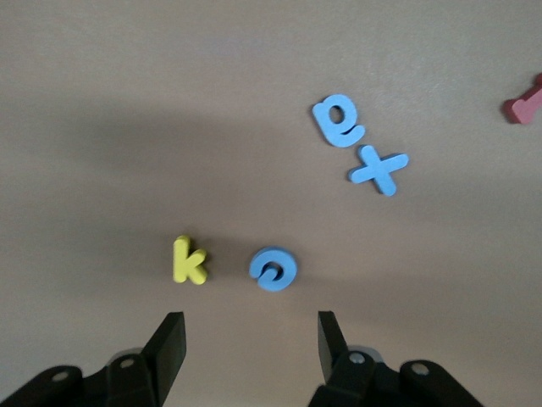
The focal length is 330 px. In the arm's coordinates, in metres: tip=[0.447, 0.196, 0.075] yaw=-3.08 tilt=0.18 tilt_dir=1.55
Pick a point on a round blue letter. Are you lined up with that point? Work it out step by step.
Round blue letter: pixel (273, 269)
Spot straight below the gripper: (257, 263)
Offset right in the picture ≈ 0.011 m
Offset up in the picture ≈ -0.006 m
Picture right, in the arm's axes = (cos(yaw), sin(yaw)) = (cos(-3.08), sin(-3.08)) = (-0.998, -0.062)
Picture up, in the arm's axes = (-sin(yaw), cos(yaw)) = (0.062, -0.998)
Move = offset right * picture right + offset up * picture up = 0.011 * (-0.998, -0.062) + (-0.006) * (0.062, -0.998) = (-0.011, 0.005) m
New position = tip + move = (0.447, 0.196) + (-0.011, 0.005) = (0.436, 0.201) m
Length of the move = sqrt((-0.011)^2 + 0.005^2) = 0.012 m
Lined up (within 0.02 m)? 0.012 < 0.02, so yes
